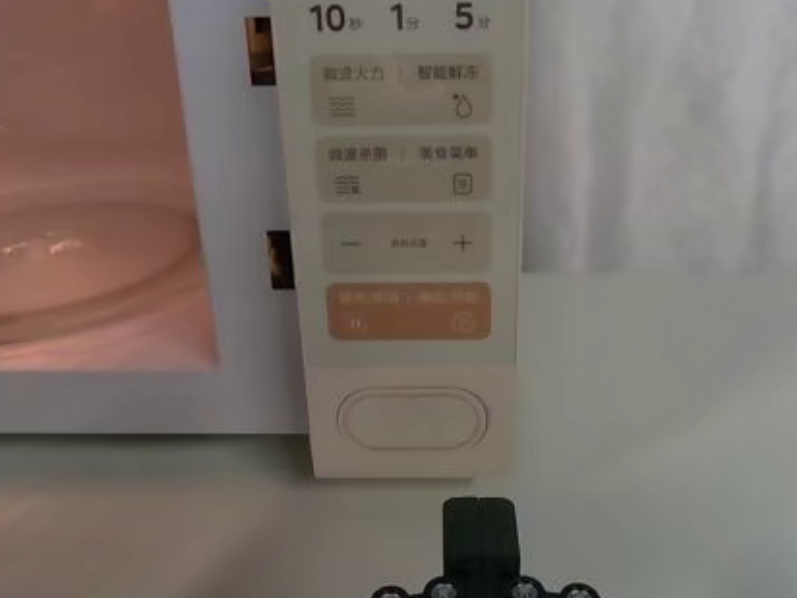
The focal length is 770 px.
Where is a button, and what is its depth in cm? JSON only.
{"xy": [383, 418], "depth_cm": 28.9}
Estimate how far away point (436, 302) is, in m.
0.270
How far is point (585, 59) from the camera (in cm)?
53.8
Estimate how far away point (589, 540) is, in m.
0.292
